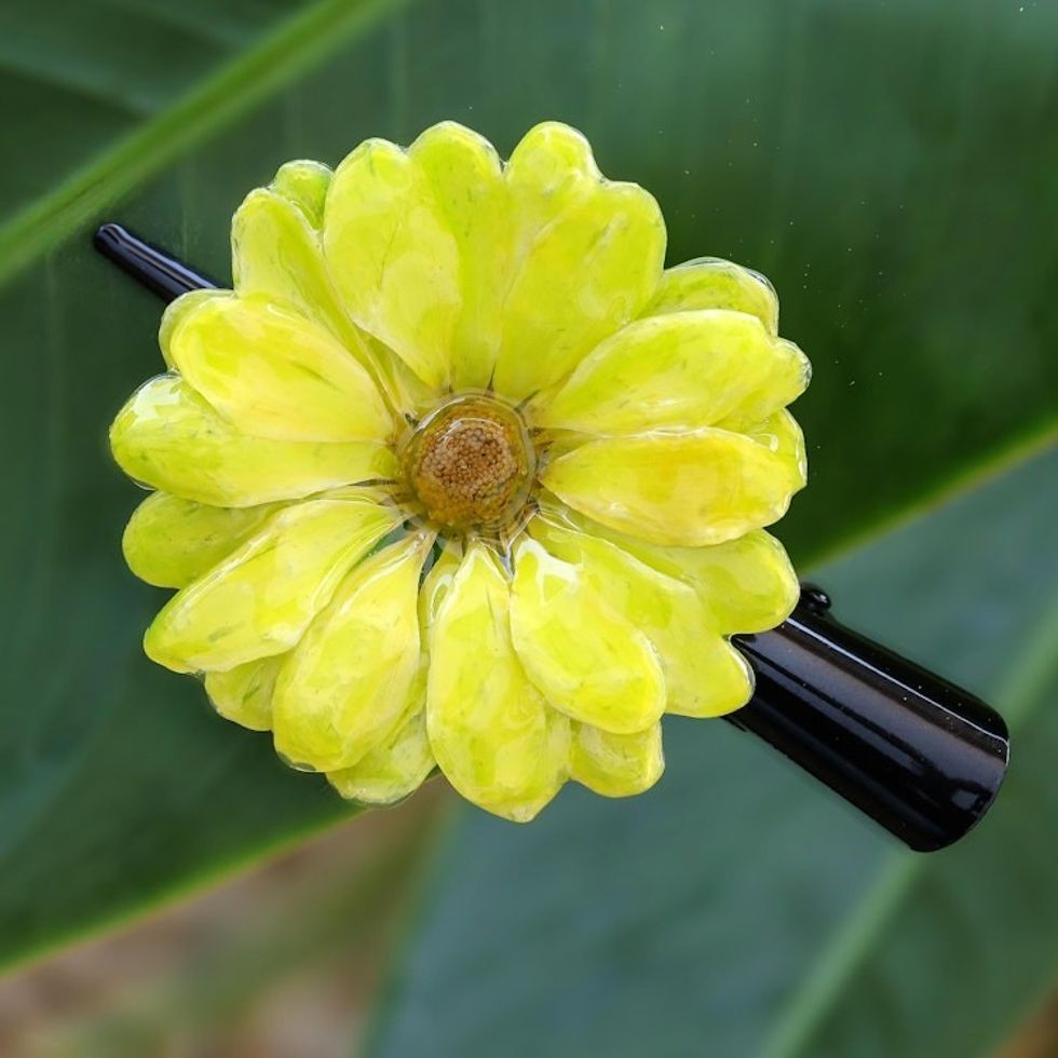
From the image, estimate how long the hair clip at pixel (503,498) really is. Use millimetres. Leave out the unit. 77
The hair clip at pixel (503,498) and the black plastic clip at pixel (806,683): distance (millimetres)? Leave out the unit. 30
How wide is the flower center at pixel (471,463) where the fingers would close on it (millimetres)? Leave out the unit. 10
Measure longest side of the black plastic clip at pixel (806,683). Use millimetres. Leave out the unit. 85
